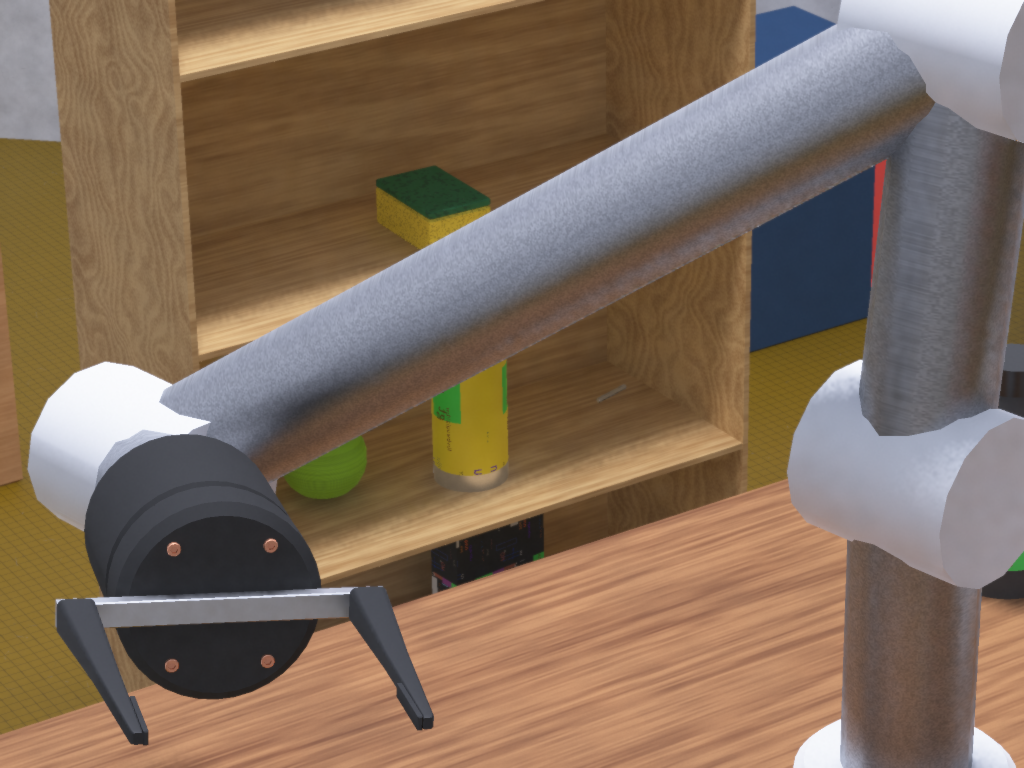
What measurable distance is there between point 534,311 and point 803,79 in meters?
0.134

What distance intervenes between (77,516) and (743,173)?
303 millimetres

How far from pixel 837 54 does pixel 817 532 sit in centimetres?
42.0

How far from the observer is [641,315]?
8.669 ft

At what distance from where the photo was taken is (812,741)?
1.248 meters

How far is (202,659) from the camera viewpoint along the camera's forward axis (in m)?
1.079

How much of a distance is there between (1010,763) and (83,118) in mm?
1219

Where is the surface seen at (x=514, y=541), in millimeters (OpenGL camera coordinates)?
(2, -134, -2624)

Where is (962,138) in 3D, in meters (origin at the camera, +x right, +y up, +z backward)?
(0.162, 0.088, -1.103)

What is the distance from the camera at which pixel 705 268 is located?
8.335ft

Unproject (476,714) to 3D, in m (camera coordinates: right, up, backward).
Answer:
(-0.015, -0.144, -1.337)

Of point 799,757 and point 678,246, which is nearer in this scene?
point 678,246

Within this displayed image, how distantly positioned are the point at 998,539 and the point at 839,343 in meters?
2.614

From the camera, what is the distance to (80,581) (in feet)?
10.681

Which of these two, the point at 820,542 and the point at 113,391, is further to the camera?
the point at 820,542

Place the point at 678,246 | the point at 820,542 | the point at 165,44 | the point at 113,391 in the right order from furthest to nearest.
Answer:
the point at 165,44, the point at 820,542, the point at 113,391, the point at 678,246

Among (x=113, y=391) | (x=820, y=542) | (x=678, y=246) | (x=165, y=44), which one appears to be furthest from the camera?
(x=165, y=44)

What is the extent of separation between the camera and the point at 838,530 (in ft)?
3.874

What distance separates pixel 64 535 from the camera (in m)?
3.349

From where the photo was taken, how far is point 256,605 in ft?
3.519

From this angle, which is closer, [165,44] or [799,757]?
[799,757]

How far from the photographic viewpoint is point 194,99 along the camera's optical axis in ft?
7.806

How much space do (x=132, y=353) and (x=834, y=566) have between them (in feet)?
3.193
